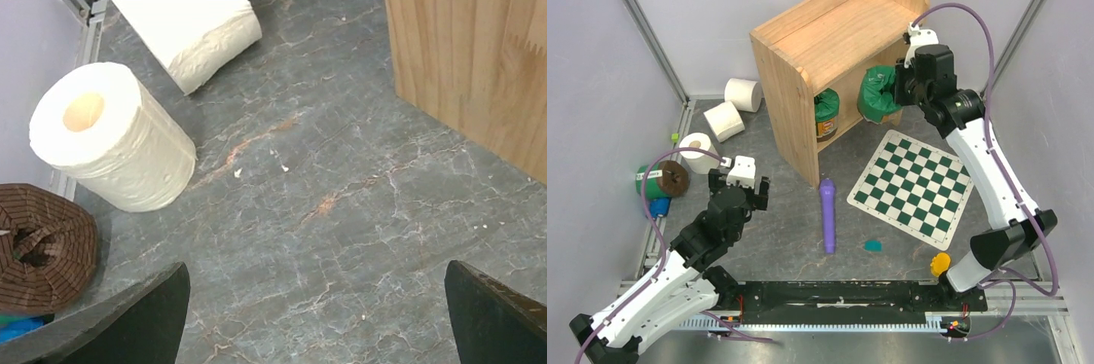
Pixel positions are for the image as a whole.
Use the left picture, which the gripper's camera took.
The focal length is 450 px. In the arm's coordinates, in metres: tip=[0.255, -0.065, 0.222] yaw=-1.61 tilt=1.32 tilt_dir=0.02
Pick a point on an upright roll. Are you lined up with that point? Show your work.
Upright roll: at (111, 135)
Going straight down, the gripper lands at: (380, 359)
Gap right in the picture: about -0.189 m
Gap up in the picture: about 0.162 m
Picture right, in the arm's axes = (cos(yaw), sin(yaw)) = (cos(-1.61), sin(-1.61)) = (-0.039, -0.999)
Picture up, in the arm's axes = (-sin(yaw), cos(yaw)) = (0.999, -0.039)
Move = gap right * picture right + gap up * picture up = -0.189 * (-0.039, -0.999) + 0.162 * (0.999, -0.039) = (0.169, 0.182) m
Target = tip + move = (0.255, -0.065) + (0.169, 0.182) = (0.424, 0.117) m
Distance to move = sqrt(0.169^2 + 0.182^2) = 0.248 m
Lined up (within 0.02 m)? 0.248 >= 0.02, so no
